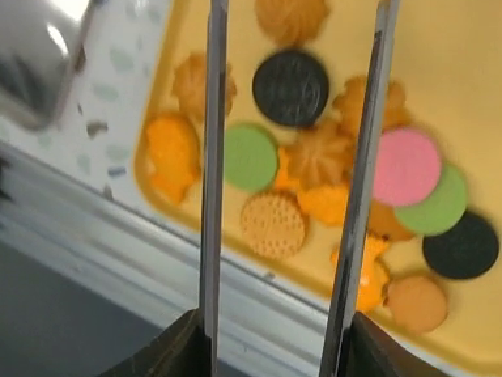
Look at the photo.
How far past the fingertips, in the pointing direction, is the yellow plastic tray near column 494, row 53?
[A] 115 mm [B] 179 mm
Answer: B
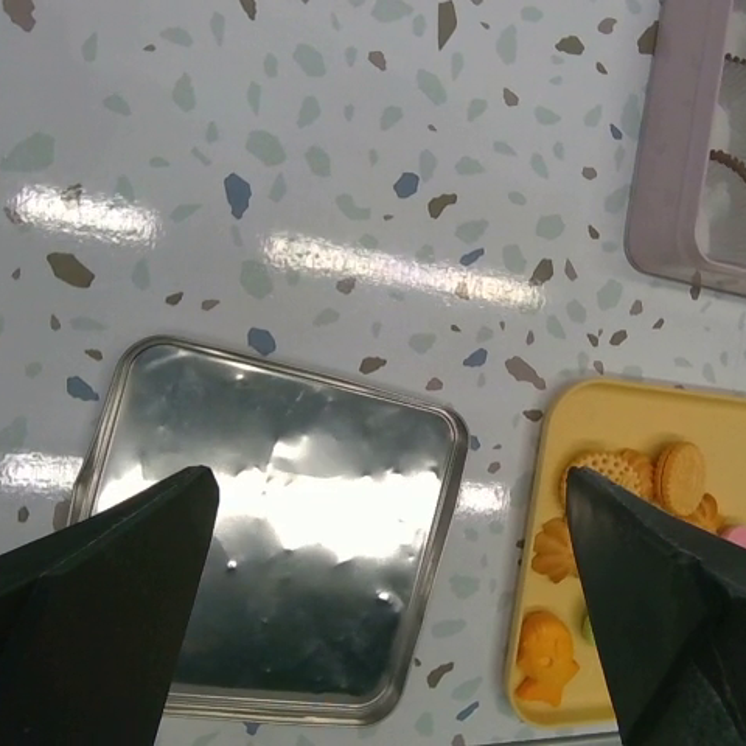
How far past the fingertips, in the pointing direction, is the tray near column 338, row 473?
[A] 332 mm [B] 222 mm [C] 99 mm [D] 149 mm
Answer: C
